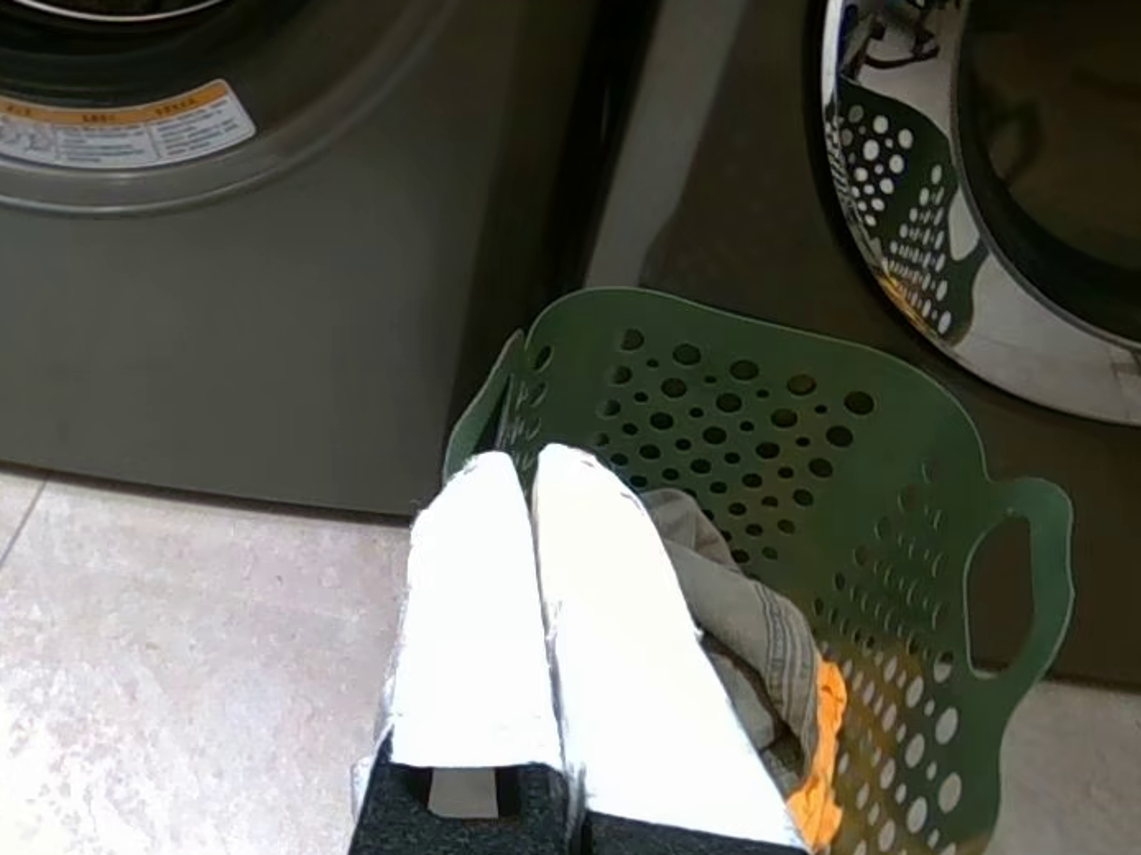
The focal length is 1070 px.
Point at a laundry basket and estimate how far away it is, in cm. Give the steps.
Location: (962, 476)
Edges: (579, 291), (1000, 753)
Size in the image = sqrt((1000 - 579)^2 + (753 - 291)^2) = 625 px
Actual size: about 35.8 cm
Distance = focal length * actual size / size in the image = 1070 * 35.8 / 625 = 61.3 cm
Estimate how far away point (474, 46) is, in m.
0.601
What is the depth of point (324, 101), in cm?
63.0
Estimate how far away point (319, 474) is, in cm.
89.4
